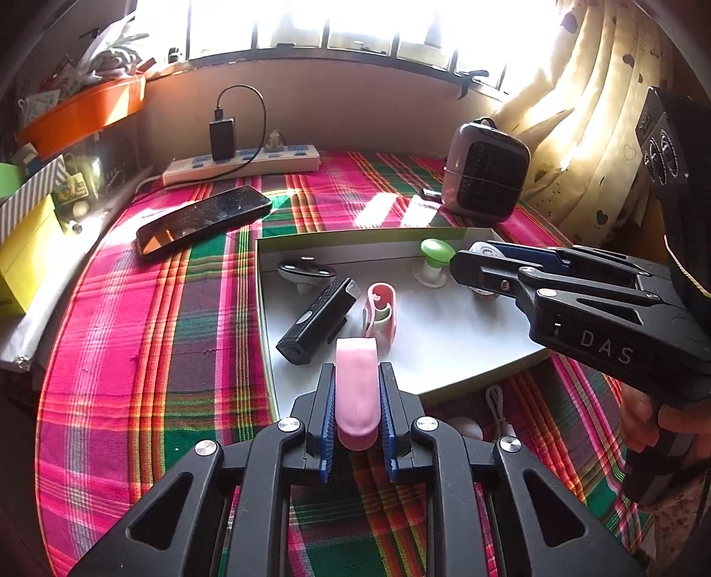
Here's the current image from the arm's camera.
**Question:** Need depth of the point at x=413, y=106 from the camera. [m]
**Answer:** about 0.466 m

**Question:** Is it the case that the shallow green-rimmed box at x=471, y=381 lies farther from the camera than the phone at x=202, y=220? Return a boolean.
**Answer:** false

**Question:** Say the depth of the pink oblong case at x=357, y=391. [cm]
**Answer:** about 10.3 cm

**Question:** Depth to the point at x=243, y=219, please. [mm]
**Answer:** about 274 mm

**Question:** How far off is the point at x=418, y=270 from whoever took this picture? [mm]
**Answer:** about 251 mm

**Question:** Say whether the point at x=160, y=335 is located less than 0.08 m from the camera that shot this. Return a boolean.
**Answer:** false

